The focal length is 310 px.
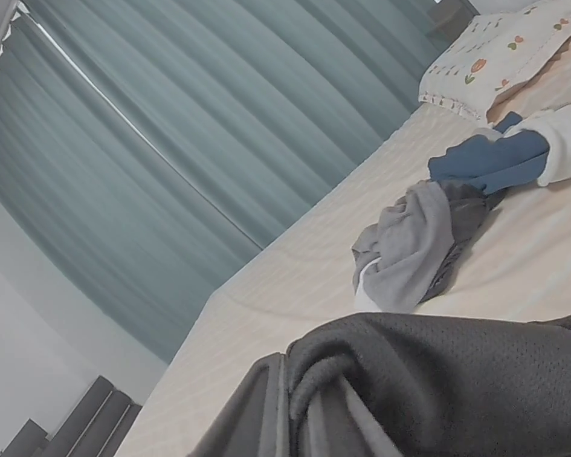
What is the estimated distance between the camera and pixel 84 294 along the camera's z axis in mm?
2515

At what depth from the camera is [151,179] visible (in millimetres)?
1914

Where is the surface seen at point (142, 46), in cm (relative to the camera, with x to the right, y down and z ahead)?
(-84.9, -104.8, 155.0)

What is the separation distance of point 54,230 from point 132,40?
1.713 meters

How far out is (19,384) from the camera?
1.902 metres

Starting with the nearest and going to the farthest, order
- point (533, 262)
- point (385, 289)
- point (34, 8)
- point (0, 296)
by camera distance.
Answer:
point (533, 262) < point (385, 289) < point (34, 8) < point (0, 296)

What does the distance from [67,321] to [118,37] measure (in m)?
2.220

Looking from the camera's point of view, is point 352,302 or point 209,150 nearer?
point 352,302

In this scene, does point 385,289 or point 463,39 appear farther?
point 463,39

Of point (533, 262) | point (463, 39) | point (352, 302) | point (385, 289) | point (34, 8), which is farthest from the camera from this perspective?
point (34, 8)

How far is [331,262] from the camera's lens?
837 mm

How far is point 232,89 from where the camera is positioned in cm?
159.7

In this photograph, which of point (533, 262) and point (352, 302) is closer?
point (533, 262)

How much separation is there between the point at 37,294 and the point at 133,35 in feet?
7.097

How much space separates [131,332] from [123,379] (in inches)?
17.18

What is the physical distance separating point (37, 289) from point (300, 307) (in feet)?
8.440

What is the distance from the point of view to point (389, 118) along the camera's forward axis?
5.073ft

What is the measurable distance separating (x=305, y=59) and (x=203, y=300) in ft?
5.838

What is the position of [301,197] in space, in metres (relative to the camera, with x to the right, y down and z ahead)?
(0.095, -0.179, 1.811)

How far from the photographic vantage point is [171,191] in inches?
75.88

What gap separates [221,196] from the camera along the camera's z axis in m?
1.889

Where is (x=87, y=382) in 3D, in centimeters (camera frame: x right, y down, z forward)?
(-169.7, 136.7, 231.8)

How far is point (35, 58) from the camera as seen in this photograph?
1.659 meters
